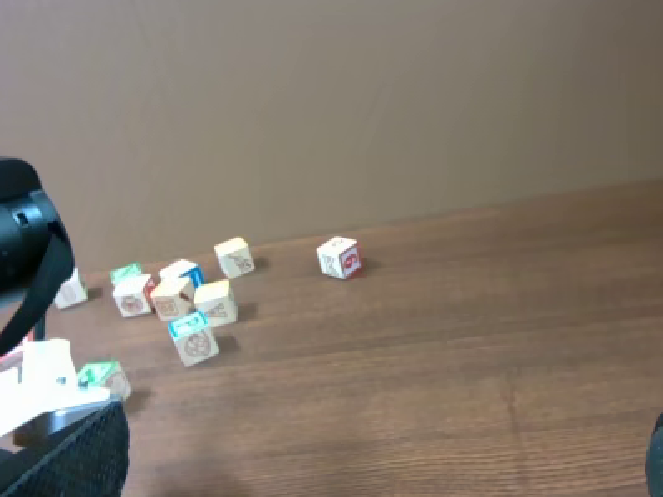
Q: Which object has the greater depth, the spot at (604, 265) or the spot at (500, 17)?
A: The spot at (500, 17)
Q: Which object has the greater depth, the spot at (70, 288) or the spot at (660, 447)?
A: The spot at (70, 288)
Q: Which object has the greater depth, the spot at (210, 494) or the spot at (35, 193)?
A: The spot at (210, 494)
Q: What depth would a depth sensor at the camera report for the spot at (65, 32), in centimeters?
A: 56.8 cm
Q: how far between the spot at (70, 288) and the spot at (65, 32)
[centimeters]
A: 26.4 cm
Q: Find the real distance, not the image one, between the spot at (210, 494) and the spot at (660, 447). [centimeters]
A: 30.2 cm
Q: Based on this photo, what's the distance between the spot at (604, 265) and the spot at (500, 17), in centimeters?
A: 26.6 cm
